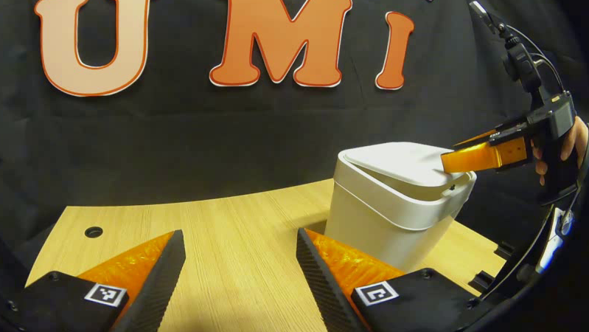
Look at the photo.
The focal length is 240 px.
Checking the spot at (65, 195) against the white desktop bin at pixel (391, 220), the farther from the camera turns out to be the spot at (65, 195).
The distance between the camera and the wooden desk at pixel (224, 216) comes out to 24.5 inches.
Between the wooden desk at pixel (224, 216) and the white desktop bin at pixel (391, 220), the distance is 18.1 inches.
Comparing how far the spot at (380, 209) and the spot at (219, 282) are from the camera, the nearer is the spot at (380, 209).
